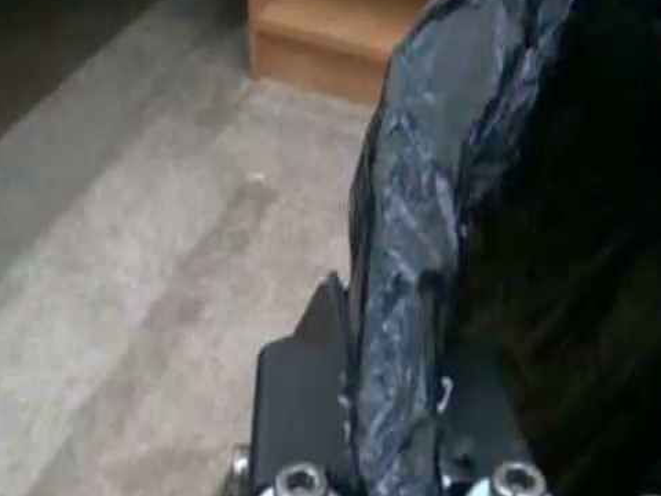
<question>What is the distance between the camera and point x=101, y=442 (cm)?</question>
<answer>54.0cm</answer>
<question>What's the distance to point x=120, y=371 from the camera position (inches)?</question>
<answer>23.3in</answer>
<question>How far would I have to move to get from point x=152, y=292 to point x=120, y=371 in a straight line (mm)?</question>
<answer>88mm</answer>
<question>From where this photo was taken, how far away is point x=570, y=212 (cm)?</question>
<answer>18.5cm</answer>
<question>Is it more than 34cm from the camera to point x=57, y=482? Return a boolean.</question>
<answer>True</answer>
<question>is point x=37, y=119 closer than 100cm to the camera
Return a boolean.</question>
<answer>True</answer>
